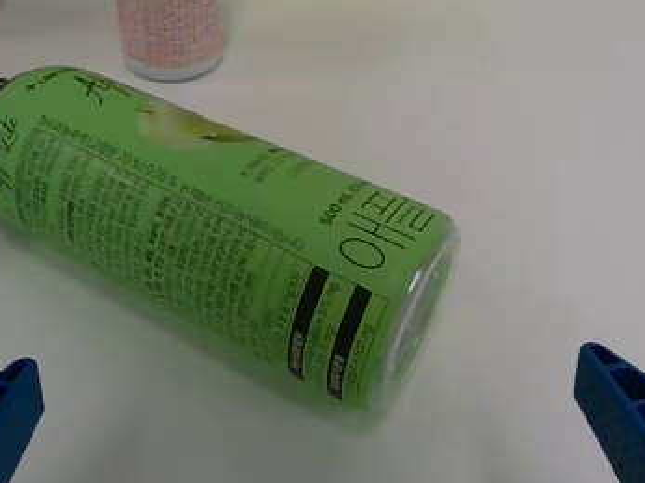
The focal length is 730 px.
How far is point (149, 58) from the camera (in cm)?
36.5
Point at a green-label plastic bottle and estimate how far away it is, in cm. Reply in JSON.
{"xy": [341, 285], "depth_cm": 19.7}
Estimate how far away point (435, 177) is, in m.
0.326
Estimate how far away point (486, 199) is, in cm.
31.6
